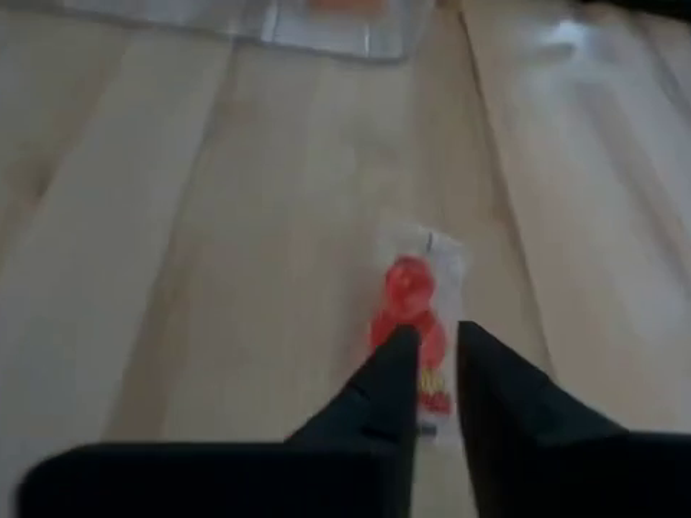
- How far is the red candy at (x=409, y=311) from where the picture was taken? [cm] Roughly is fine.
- 16 cm.
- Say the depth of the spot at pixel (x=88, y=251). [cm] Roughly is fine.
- 16 cm.
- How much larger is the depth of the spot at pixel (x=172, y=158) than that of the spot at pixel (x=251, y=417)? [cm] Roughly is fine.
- 6 cm.
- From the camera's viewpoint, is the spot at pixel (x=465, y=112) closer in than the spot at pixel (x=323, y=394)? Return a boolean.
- False
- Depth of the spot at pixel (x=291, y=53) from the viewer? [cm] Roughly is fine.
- 25 cm.
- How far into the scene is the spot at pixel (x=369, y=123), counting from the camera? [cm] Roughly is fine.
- 23 cm.
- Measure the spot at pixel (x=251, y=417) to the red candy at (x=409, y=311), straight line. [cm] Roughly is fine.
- 6 cm.
